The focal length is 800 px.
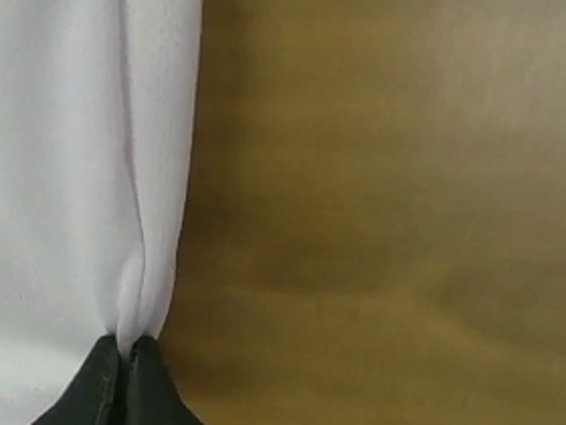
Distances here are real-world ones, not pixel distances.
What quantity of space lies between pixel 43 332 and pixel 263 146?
0.059 m

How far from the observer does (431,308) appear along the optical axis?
0.534 feet

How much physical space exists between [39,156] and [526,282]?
94mm

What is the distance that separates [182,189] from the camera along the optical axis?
0.143 meters

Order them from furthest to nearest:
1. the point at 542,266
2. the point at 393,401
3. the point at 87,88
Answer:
1. the point at 393,401
2. the point at 542,266
3. the point at 87,88

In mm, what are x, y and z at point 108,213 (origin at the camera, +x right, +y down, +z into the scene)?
(-32, 0, 143)

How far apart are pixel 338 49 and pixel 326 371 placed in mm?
72

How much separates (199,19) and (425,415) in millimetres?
101

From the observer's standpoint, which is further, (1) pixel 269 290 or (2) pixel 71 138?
(1) pixel 269 290

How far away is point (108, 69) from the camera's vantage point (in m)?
0.132

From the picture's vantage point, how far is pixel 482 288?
6.26 inches

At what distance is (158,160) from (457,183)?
0.174 feet

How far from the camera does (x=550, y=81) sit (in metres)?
0.136

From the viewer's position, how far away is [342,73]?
137mm

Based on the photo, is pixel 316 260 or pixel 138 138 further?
pixel 316 260

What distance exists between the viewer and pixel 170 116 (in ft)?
0.442

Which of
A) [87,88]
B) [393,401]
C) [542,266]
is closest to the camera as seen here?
[87,88]

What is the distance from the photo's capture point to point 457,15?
13.1cm

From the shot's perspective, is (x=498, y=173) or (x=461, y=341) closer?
(x=498, y=173)

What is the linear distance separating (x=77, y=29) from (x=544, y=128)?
0.260ft

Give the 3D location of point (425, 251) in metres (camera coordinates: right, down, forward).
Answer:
(0.026, 0.008, 0.155)

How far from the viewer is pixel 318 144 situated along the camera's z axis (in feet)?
0.475

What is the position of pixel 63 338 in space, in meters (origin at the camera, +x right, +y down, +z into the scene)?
(-0.045, 0.026, 0.157)
